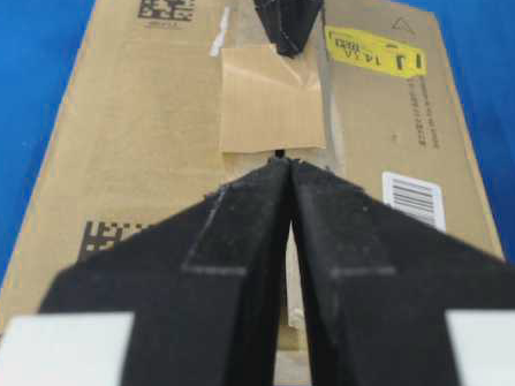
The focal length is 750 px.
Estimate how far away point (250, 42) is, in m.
0.409
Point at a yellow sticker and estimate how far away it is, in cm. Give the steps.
Position in the image: (353, 47)
Opposite edges: (327, 40), (425, 65)
Size in pixels = sqrt((425 - 327)^2 + (65 - 40)^2) = 101 px
Actual size ≈ 5.9 cm
Distance = focal length * actual size / size in pixels = 750 * 5.9 / 101 = 43.8 cm
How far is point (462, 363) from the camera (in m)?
0.064
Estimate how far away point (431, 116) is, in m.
0.395
